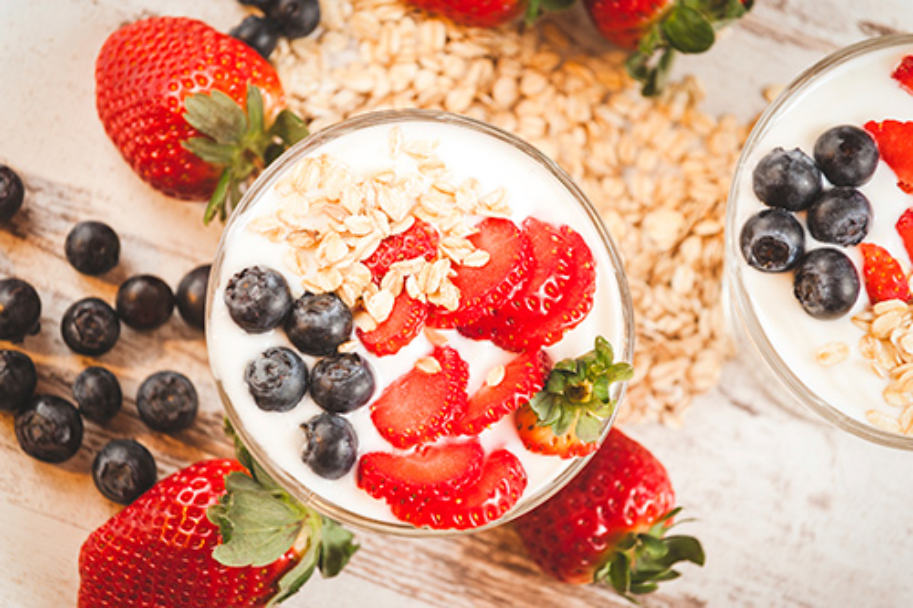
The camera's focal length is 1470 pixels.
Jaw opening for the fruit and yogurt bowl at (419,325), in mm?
88
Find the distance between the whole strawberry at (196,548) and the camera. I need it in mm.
324
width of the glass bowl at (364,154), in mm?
89
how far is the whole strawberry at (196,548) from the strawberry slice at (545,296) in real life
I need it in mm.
98
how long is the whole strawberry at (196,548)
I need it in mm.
59
